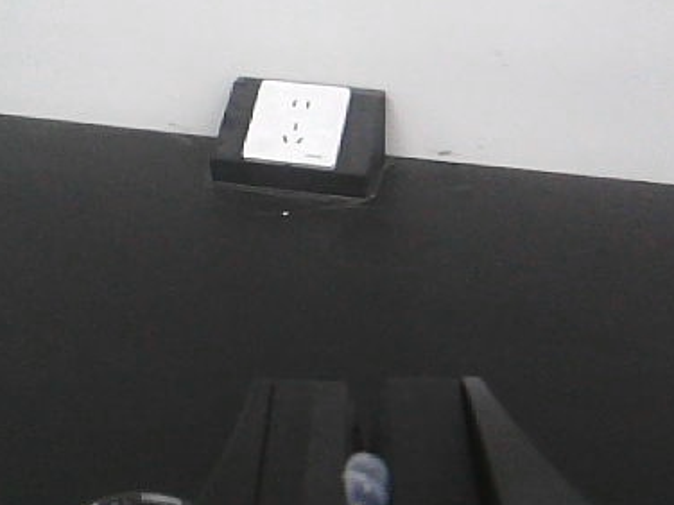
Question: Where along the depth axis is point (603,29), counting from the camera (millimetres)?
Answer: 739 millimetres

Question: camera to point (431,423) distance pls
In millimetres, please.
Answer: 106 millimetres

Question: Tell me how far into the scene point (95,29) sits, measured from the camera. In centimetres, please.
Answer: 84.4 centimetres

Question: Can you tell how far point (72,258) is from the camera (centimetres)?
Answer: 69.0 centimetres

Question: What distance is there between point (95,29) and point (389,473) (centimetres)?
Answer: 81.9 centimetres

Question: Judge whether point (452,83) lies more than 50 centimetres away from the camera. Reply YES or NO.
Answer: YES

